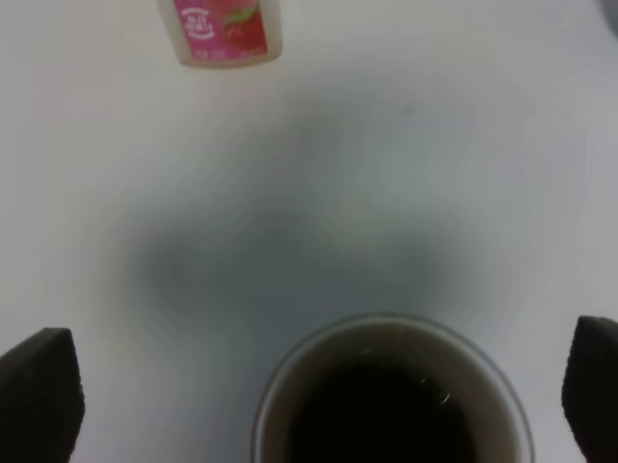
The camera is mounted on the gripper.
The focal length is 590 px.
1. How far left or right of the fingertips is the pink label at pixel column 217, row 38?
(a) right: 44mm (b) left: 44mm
b
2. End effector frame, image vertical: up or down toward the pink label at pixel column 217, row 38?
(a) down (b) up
b
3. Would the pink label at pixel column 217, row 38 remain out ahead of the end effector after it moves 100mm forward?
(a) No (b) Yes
b
